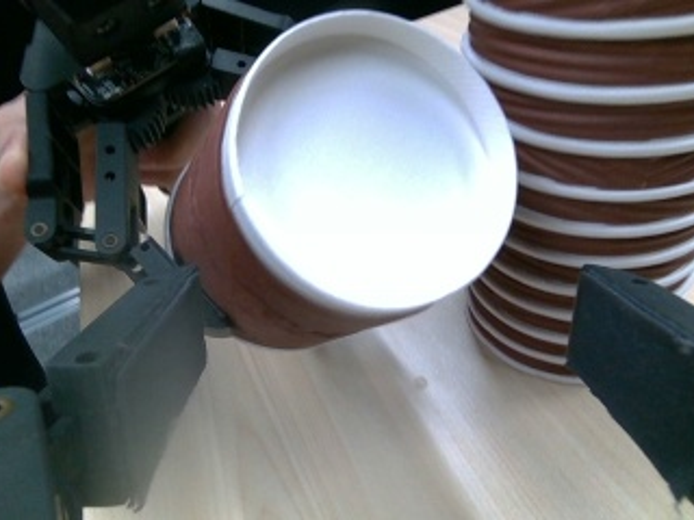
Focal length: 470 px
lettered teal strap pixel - Not visible.
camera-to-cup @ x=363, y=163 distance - 10.0 centimetres.
